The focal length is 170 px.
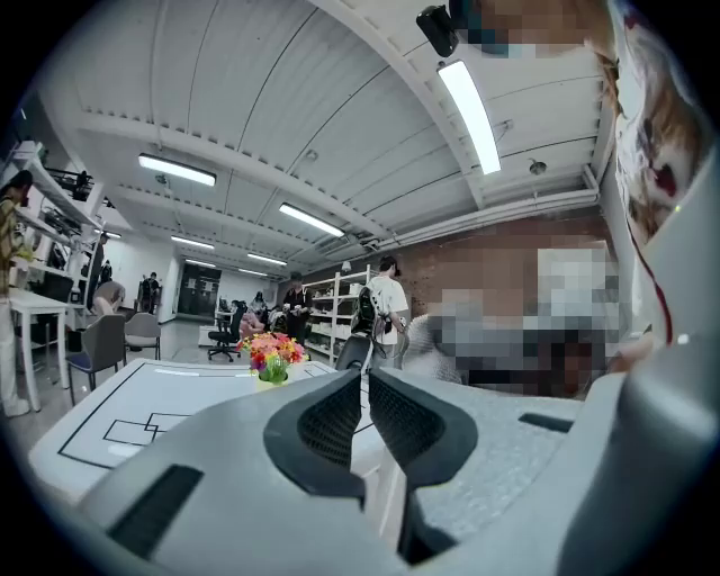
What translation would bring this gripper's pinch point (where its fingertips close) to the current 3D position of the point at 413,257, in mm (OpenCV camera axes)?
(1033, -620, 3220)

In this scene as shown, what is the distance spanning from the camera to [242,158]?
162.6 centimetres

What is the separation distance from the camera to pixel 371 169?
6.710 feet

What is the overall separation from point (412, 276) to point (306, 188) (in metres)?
2.451

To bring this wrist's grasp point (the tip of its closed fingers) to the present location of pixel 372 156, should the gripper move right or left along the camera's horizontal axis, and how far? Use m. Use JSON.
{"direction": "right", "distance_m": 0.129}

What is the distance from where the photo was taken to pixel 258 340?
1.181 feet

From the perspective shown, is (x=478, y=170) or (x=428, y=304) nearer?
(x=478, y=170)

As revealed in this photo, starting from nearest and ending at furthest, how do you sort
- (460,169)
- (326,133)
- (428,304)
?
(326,133) → (460,169) → (428,304)

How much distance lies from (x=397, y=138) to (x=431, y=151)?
44.3cm

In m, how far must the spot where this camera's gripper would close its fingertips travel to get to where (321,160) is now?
2.517

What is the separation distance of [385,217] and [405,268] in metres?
1.102

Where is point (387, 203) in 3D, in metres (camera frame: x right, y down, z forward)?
(0.441, -1.415, 2.745)

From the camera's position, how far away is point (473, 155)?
153.2 centimetres

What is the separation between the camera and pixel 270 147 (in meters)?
1.631

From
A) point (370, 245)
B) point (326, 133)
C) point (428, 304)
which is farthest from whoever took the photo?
point (370, 245)

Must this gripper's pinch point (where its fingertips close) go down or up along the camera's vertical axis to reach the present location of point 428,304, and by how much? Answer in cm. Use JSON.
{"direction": "down", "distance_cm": 29.8}

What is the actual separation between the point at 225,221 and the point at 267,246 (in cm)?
184.6

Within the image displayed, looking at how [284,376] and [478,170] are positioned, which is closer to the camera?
[284,376]

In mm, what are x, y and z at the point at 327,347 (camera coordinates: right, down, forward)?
(-850, 1555, 4057)

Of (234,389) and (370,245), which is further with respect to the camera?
(370,245)

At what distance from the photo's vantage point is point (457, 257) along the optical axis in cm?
269.5

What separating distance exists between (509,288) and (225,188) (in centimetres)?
486.3

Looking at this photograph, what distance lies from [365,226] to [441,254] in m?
1.533

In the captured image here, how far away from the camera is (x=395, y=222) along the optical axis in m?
3.306

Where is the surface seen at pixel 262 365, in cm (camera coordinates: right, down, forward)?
(-20.3, 16.4, 30.0)

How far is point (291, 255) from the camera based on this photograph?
17.497 ft

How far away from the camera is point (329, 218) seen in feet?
10.968
